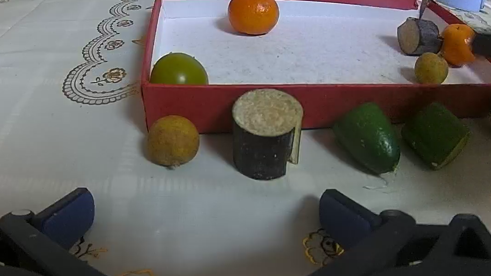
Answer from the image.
Suppose the green round fruit at column 179, row 69 gets packed so it sits right over the orange at column 253, row 13. In the photo, does the green round fruit at column 179, row 69 move right or left?
right
If a tool sweeps the green round fruit at column 179, row 69 rightward in the camera image, does the green round fruit at column 179, row 69 get closer to the dark cylinder at column 266, row 133?
yes
Is the x-value of the orange at column 253, row 13 larger than that of the brown round fruit at column 172, row 140 in the image?
yes
Of the brown round fruit at column 172, row 140 and the small yellowish fruit at column 431, row 68, how many sit further right in the photo than the small yellowish fruit at column 431, row 68: one or none?
none
With y measured upward from the image's bottom edge, which of the orange at column 253, row 13 or the small yellowish fruit at column 431, row 68 comes first when sorting by y descending?
the orange
Using a camera frame where z increases straight out from the lens, is the z value of the brown round fruit at column 172, row 140 smaller than that of the orange at column 253, row 13?
yes
